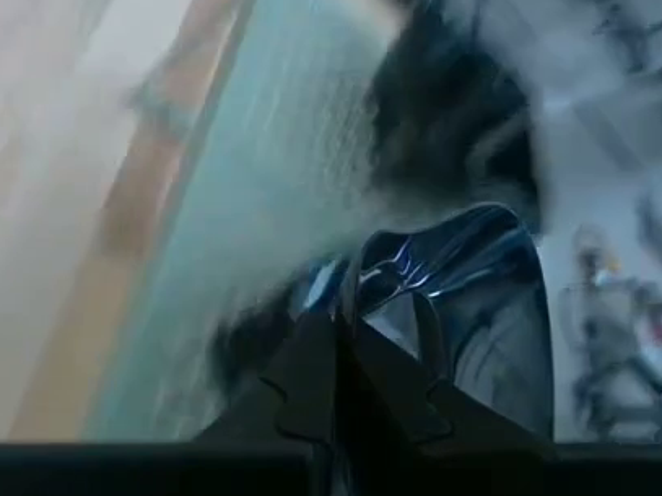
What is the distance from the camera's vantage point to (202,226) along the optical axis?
0.16m

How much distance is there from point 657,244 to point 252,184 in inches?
177.92

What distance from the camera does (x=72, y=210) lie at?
262mm

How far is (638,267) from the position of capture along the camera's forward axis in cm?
367.1

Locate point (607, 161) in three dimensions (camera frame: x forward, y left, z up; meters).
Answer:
(3.741, -1.869, 0.587)

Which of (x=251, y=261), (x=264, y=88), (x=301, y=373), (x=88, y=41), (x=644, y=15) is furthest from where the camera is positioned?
(x=644, y=15)

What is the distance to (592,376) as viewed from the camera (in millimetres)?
2909

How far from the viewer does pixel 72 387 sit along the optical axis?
24.3 cm

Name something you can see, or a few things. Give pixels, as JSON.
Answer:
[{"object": "plate", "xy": [462, 274]}]

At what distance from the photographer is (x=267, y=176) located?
0.597 ft

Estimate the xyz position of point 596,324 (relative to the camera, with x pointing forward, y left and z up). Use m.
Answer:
(3.065, -1.468, -0.427)

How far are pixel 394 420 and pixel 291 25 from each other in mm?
182

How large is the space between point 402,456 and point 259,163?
0.438 ft

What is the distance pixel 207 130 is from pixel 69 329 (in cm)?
14.3

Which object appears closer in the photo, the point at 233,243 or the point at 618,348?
the point at 233,243

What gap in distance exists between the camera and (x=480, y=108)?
23.9cm

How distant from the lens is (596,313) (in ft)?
10.16

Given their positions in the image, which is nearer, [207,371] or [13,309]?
[207,371]
